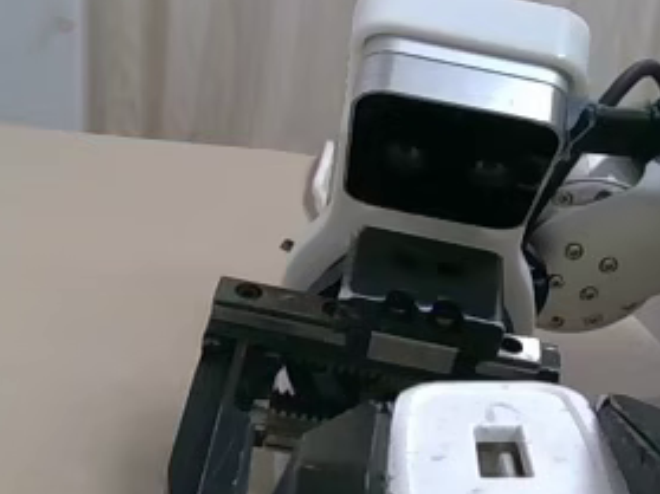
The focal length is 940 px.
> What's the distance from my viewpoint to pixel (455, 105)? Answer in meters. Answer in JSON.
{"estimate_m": 0.181}
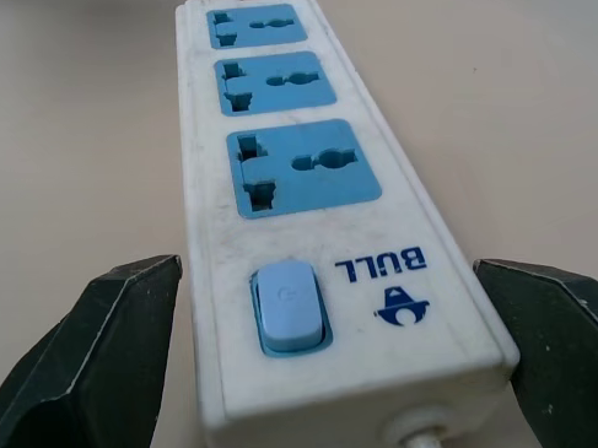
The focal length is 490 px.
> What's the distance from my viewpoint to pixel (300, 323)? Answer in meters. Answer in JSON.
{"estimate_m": 0.080}
